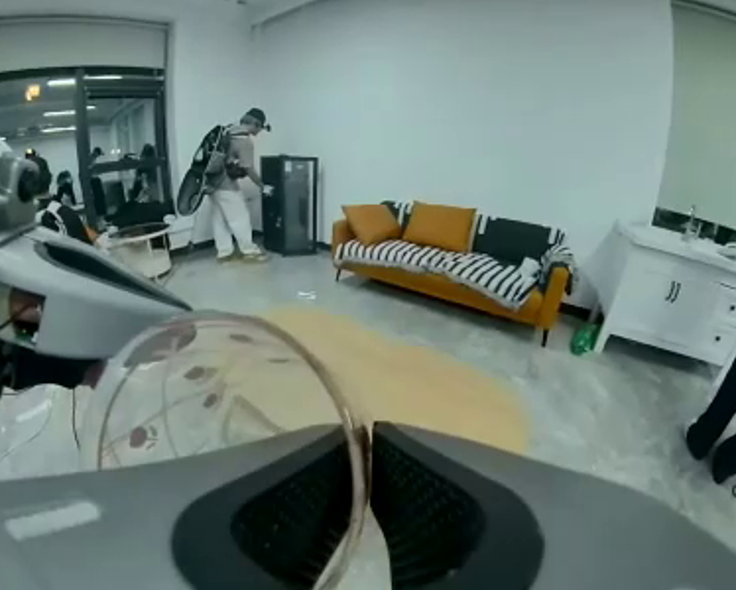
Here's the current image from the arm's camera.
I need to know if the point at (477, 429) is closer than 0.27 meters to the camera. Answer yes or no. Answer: no
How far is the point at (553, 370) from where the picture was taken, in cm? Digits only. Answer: 148.2
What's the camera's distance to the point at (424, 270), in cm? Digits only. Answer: 192.0
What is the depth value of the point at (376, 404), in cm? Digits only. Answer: 73.2
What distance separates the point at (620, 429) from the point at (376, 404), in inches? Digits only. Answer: 49.5
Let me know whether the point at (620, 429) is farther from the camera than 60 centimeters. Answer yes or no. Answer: yes
